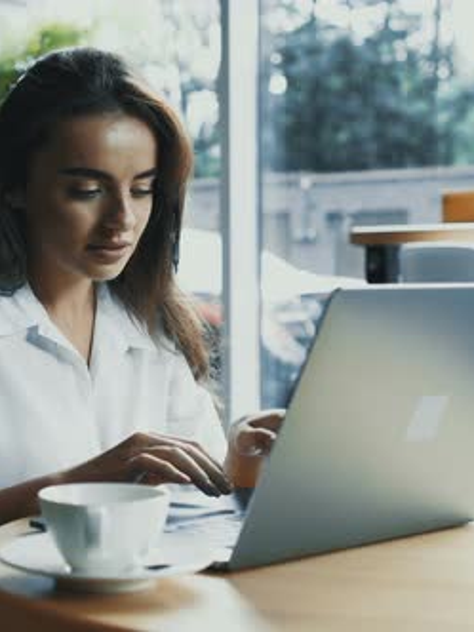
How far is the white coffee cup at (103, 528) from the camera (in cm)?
99.2
